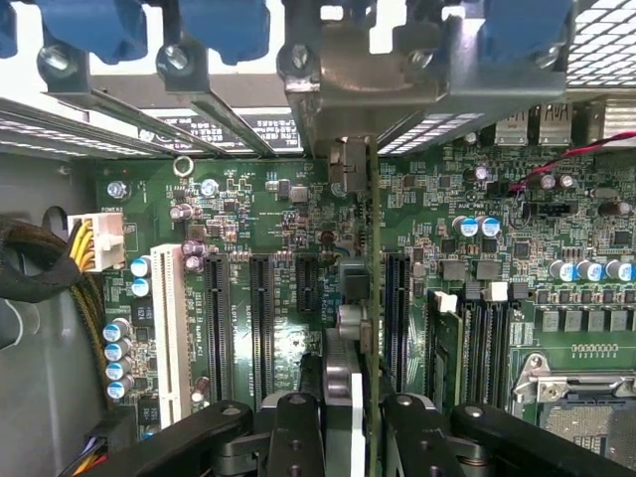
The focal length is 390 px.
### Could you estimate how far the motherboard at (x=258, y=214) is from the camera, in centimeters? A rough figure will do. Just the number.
18

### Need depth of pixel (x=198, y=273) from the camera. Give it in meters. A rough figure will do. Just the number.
0.18

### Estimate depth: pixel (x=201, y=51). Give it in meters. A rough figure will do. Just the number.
0.06

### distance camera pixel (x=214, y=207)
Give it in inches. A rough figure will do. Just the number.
7

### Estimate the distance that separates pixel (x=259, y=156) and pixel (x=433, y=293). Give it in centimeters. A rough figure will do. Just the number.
10

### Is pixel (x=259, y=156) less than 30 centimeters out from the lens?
Yep.

